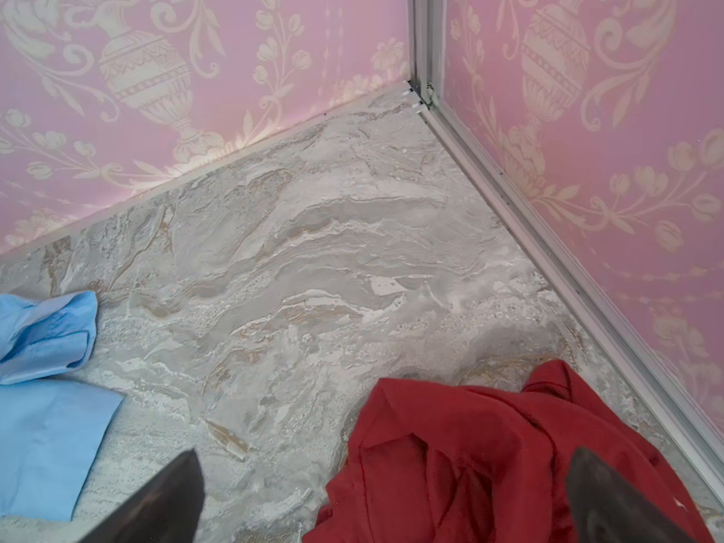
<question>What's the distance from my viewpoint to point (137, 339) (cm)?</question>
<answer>approximately 38.9 cm</answer>
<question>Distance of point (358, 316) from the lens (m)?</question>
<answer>approximately 0.359 m</answer>
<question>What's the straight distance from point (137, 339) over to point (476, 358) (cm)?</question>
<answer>approximately 33.4 cm</answer>
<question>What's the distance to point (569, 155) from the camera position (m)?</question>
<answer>approximately 0.344 m</answer>
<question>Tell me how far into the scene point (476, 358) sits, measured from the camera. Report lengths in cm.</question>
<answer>approximately 32.3 cm</answer>
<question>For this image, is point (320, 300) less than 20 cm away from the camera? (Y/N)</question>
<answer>N</answer>
